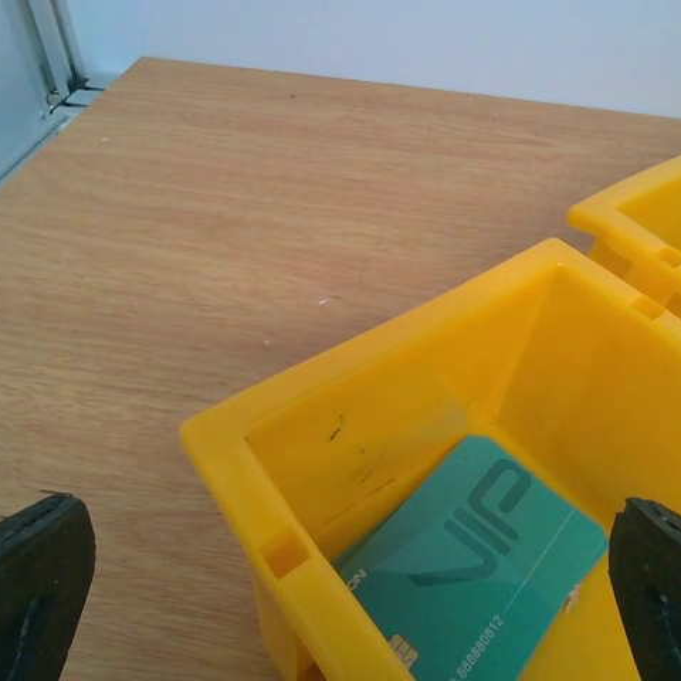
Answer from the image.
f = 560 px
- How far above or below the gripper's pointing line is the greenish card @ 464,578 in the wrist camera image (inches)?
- 2.5 in down
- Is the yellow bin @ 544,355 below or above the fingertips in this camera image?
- above
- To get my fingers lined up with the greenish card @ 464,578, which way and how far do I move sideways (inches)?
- 1.3 in to the right
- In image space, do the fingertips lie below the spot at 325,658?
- no
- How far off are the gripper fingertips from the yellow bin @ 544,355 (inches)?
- 3.9 in
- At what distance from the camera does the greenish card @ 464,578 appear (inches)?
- 6.4 in
